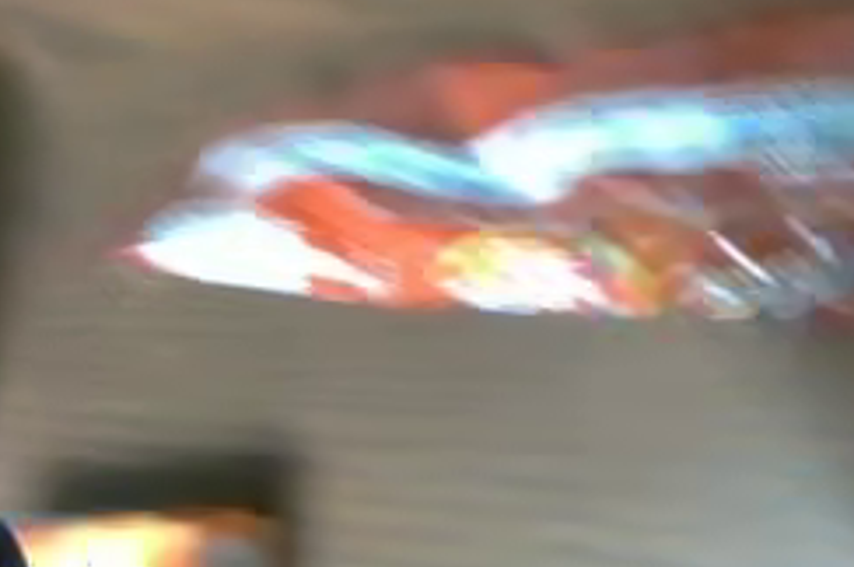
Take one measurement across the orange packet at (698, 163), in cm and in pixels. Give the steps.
Actual size ~ 4.8 cm
Opposite edges: (698, 33), (698, 316)
Size in pixels = 316 - 33 = 283 px
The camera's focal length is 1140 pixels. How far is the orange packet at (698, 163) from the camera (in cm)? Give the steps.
Distance from the camera = focal length * actual size / size in pixels = 1140 * 4.8 / 283 = 19.3 cm
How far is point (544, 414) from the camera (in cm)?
19.5
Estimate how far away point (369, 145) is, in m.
0.218
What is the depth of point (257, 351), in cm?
22.7
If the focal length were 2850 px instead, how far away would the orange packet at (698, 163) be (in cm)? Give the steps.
Distance from the camera = focal length * actual size / size in pixels = 2850 * 4.8 / 283 = 48.3 cm
